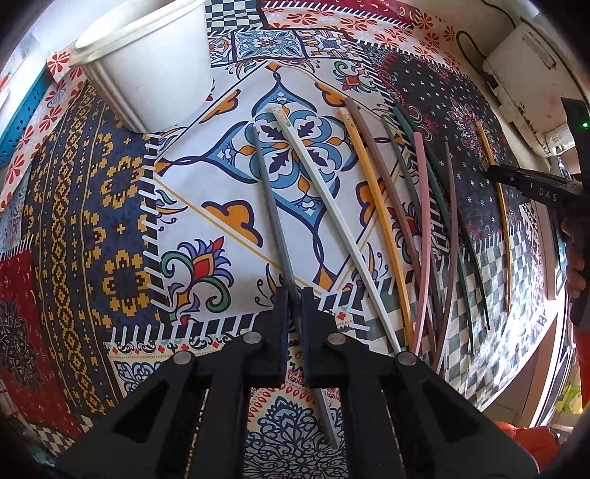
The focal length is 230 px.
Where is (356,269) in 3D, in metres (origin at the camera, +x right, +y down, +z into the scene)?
(0.038, 0.020, 0.138)

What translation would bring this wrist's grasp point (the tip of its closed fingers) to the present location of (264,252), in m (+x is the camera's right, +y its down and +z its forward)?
(-0.018, -0.026, 0.001)

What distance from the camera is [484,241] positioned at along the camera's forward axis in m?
0.163

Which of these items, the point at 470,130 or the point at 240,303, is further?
the point at 470,130

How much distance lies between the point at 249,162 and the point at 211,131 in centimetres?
3.9

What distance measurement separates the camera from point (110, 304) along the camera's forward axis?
108mm

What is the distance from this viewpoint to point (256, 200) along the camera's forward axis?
0.445 ft

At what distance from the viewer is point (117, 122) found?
0.129 m

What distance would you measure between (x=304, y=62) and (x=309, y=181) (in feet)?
0.417

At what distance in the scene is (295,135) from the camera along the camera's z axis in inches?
5.61

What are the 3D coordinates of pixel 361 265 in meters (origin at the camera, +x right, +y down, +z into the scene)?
(0.040, 0.017, 0.133)

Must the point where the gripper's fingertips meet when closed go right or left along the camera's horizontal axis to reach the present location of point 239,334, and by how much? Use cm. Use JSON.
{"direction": "left", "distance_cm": 3.2}

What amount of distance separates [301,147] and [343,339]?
0.384 feet

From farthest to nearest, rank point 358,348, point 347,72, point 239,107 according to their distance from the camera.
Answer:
point 347,72 → point 239,107 → point 358,348

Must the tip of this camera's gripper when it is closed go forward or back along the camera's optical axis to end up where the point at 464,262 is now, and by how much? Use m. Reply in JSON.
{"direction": "forward", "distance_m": 0.024}

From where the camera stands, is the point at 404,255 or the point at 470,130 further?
the point at 470,130

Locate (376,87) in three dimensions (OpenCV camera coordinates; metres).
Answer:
(0.078, -0.144, 0.173)

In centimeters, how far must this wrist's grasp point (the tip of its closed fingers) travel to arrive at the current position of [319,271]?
2.1

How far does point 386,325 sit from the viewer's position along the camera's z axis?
0.428 feet

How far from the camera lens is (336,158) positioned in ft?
0.491

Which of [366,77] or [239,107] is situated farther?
[366,77]

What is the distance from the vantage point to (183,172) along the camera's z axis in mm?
131

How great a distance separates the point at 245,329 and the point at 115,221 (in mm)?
114

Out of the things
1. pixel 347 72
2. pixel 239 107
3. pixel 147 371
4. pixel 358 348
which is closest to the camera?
pixel 358 348

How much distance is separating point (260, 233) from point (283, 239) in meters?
0.014

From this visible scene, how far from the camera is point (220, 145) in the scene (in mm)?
139

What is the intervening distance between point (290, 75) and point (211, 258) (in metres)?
0.161
